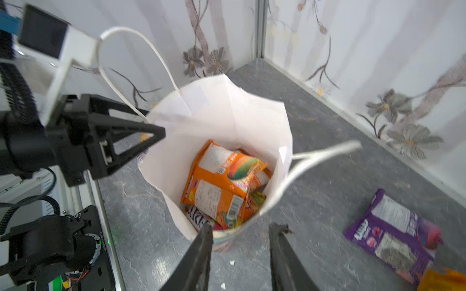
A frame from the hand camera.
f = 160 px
fingertip approach offset of the orange snack at (221, 183) ... 159 millimeters
the orange snack at (221, 183) lateral displacement from the fingertips ... left by 27 millimeters
